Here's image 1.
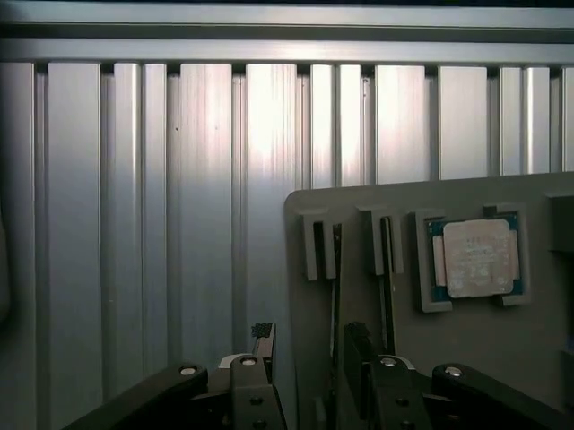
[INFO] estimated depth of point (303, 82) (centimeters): 22
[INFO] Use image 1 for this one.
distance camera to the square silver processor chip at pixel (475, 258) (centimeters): 20
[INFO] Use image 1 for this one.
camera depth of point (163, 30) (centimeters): 21
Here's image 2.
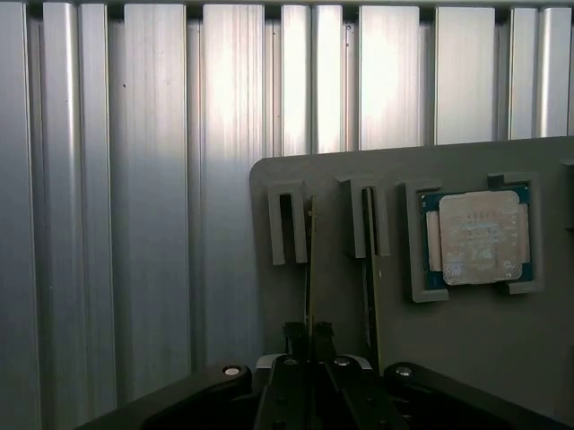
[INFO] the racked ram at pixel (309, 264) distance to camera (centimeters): 16
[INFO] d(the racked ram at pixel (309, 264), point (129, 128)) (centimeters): 11
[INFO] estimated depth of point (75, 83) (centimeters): 18
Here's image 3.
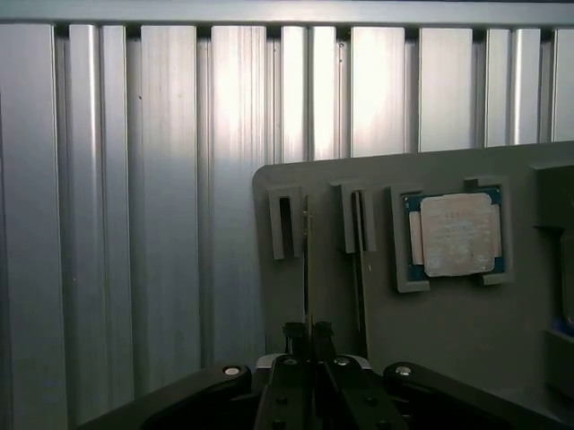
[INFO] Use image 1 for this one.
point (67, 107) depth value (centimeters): 21
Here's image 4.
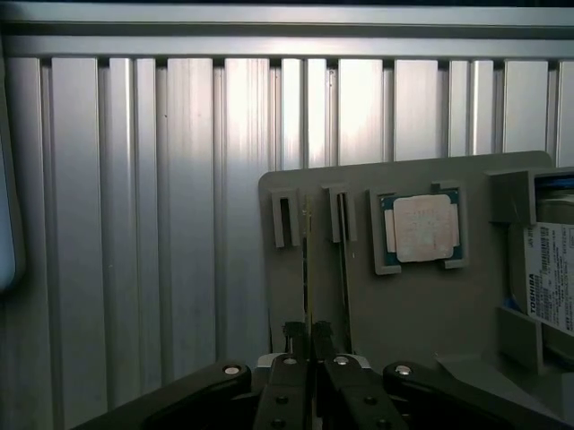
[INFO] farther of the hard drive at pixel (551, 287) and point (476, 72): point (476, 72)
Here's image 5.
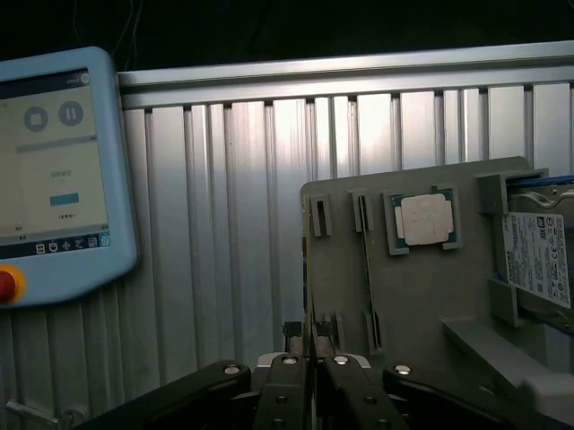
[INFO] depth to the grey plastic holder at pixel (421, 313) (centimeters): 32
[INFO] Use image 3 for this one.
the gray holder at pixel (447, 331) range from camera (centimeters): 20
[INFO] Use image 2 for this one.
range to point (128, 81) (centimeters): 18
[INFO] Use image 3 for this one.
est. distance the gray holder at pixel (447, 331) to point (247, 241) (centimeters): 13
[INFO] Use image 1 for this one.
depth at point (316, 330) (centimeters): 21
